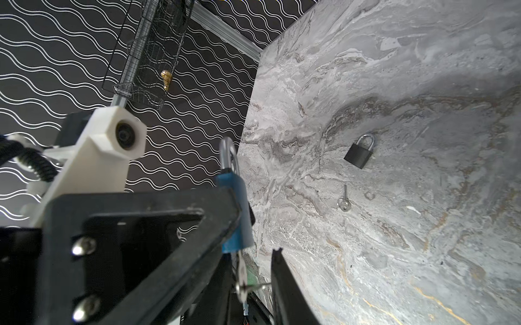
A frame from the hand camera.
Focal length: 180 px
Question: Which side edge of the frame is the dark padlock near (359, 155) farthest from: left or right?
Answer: left

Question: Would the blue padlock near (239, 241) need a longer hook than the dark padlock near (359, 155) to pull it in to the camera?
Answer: no

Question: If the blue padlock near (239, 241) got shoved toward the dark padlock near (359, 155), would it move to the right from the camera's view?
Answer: yes

